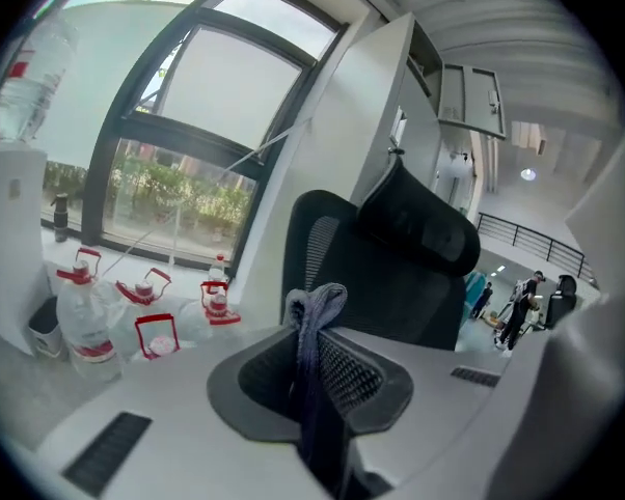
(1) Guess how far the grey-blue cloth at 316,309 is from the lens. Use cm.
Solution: 9.9 cm
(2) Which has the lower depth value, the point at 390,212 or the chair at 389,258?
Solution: the point at 390,212
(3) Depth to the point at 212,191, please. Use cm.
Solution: 76.8 cm
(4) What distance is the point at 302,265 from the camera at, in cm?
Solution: 21.9 cm
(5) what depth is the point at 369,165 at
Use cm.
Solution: 28.6 cm
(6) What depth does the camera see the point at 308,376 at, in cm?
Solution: 9.4 cm
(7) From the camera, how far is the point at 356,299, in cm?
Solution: 26.2 cm
